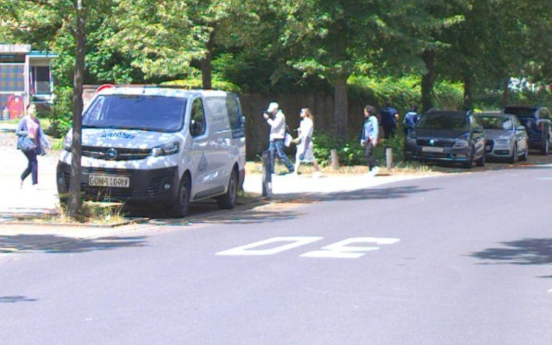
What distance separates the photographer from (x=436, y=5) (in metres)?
58.3

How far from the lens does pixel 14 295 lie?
1919cm

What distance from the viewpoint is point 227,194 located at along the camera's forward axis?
35956 mm

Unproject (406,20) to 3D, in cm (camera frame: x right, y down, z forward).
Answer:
(307, -354, 5562)

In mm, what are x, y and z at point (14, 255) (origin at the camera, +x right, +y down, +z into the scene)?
(-2793, 883, 25059)

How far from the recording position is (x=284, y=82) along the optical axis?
65056mm

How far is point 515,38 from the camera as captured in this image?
2979 inches

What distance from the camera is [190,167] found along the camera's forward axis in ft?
112

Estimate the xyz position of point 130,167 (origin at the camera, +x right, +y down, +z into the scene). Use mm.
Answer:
(-2118, -78, 34159)

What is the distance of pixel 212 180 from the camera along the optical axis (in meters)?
35.1

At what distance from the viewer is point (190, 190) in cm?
3430

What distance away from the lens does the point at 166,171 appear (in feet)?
112
